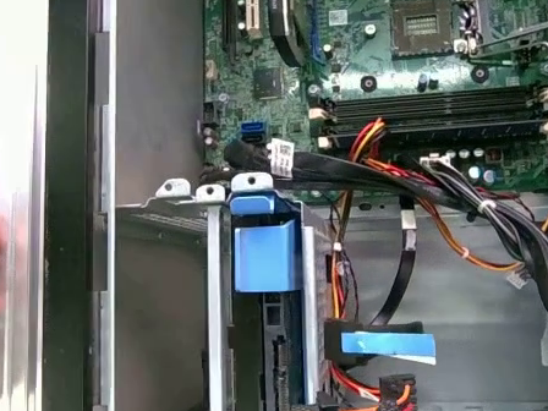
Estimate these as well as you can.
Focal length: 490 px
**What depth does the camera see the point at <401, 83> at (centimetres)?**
33.4 cm

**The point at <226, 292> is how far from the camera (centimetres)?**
20.3 cm

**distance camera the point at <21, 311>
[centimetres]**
40.1 cm

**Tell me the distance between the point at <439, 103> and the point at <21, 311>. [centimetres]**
35.8 cm

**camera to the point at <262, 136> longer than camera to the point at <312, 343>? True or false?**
true

